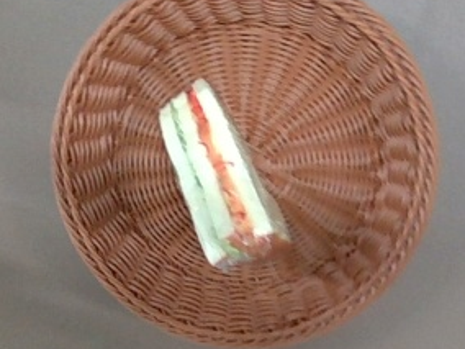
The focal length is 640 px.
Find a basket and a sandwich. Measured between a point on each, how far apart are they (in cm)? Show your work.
Basket: at (320, 86), depth ≈ 50.5 cm
Sandwich: at (239, 225), depth ≈ 42.5 cm
Gap across the image ≈ 12.9 cm
Depth gap = 50.5 - 42.5 = 8.0 cm
Total distance = √(gap across the image² + depth gap²) = √(12.9² + 8.0²) = 15.2 cm
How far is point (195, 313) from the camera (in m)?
0.530
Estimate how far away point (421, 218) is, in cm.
48.7
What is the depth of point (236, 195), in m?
0.435
